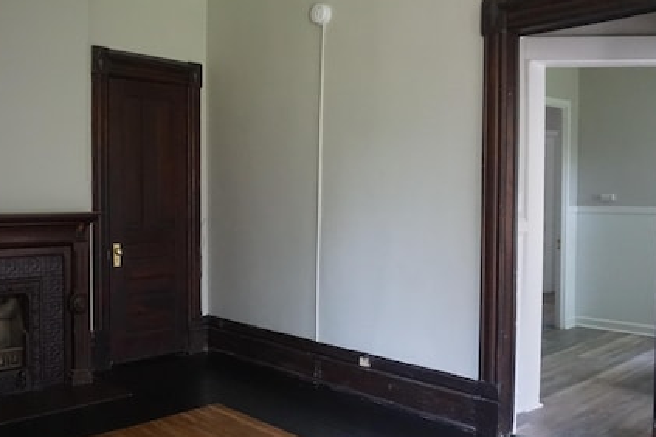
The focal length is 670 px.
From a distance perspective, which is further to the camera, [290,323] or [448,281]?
[290,323]

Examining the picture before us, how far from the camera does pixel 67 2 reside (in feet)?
14.4

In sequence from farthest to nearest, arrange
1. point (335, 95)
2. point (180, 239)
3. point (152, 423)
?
point (180, 239)
point (335, 95)
point (152, 423)

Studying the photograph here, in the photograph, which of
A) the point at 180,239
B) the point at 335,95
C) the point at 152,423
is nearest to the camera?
the point at 152,423

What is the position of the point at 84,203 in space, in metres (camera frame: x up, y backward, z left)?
(0.10, -4.54, 1.70)

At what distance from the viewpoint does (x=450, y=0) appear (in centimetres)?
377

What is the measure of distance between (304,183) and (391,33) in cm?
118

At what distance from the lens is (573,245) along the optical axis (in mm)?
6744

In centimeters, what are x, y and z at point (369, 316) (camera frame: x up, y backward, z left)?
(-62, -423, -26)

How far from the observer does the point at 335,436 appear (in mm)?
3608

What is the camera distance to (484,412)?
12.0 ft

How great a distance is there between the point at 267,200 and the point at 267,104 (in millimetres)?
708

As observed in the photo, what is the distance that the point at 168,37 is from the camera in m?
5.13

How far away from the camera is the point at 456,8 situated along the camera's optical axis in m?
3.74

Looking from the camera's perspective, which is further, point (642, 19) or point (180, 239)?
point (180, 239)

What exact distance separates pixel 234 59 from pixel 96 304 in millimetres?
2128

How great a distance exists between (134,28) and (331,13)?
157 cm

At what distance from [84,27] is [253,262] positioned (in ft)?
6.83

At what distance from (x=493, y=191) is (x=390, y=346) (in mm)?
1172

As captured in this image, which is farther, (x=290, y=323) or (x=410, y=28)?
(x=290, y=323)

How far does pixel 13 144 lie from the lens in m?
4.18

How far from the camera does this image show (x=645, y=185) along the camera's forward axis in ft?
21.1

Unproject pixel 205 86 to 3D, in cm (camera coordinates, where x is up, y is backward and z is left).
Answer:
(108, -538, 100)
